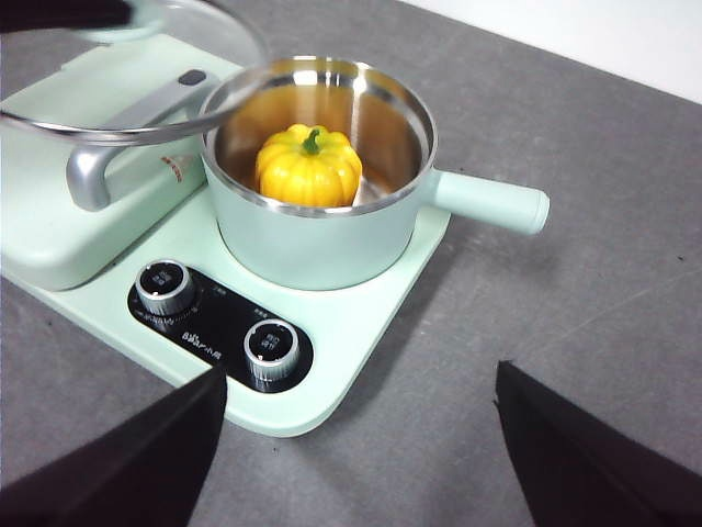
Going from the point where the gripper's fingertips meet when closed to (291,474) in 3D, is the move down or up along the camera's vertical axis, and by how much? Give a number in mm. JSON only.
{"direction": "down", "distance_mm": 112}

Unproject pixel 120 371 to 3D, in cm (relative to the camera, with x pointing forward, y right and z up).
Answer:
(36.0, -17.4, -8.0)

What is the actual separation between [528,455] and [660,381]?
1.195 ft

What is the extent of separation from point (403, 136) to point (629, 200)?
11.88 inches

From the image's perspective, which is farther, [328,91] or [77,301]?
[328,91]

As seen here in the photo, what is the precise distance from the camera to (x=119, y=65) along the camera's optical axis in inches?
17.11

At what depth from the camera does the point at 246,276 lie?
0.35m

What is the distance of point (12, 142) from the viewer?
0.36m

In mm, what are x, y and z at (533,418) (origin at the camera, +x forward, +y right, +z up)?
(98, 34, -31)

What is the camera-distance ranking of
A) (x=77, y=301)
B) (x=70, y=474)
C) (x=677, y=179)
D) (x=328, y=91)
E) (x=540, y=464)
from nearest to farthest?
(x=70, y=474) → (x=540, y=464) → (x=77, y=301) → (x=328, y=91) → (x=677, y=179)

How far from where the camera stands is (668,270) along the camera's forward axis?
470 millimetres

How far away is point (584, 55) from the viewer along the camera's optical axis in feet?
2.23

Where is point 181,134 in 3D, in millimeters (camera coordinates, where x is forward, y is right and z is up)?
(312, -112, 80)

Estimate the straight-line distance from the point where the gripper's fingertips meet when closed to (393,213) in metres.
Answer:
0.20

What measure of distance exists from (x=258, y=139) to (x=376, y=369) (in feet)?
0.65

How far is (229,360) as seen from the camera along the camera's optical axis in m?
0.31

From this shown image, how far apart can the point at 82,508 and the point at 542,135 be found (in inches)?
23.47

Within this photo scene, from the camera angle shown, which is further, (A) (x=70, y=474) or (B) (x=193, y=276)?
(B) (x=193, y=276)

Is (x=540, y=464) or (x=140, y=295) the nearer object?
(x=540, y=464)

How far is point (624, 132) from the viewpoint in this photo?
595 mm

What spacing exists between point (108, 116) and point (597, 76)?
60.1 centimetres

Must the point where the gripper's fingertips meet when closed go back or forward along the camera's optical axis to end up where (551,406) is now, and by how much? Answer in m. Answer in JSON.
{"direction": "back", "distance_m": 0.027}

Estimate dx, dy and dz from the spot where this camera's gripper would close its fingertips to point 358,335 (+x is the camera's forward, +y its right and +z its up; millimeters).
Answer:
(211, -2, -20)

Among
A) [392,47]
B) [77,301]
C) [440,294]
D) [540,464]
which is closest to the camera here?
[540,464]

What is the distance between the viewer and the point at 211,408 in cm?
11.0

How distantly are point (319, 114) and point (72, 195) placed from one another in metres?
0.18

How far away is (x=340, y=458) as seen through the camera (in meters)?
0.34
